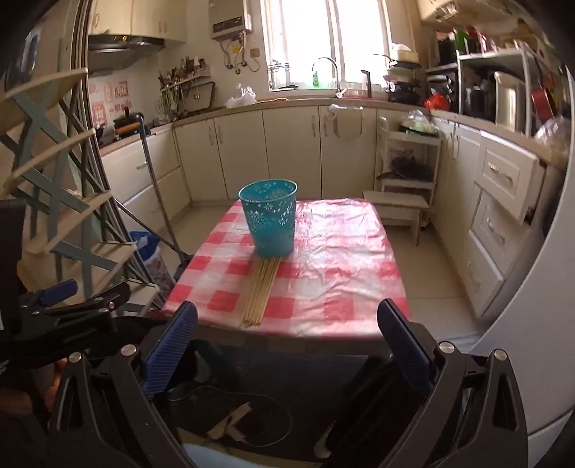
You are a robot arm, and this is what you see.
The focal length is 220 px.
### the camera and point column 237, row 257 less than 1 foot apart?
no

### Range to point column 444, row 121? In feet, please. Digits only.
2.9

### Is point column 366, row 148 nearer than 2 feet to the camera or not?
no

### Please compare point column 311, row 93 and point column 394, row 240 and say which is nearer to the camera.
point column 394, row 240

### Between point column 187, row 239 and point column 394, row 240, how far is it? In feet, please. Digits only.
4.4

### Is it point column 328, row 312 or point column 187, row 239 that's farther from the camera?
point column 187, row 239

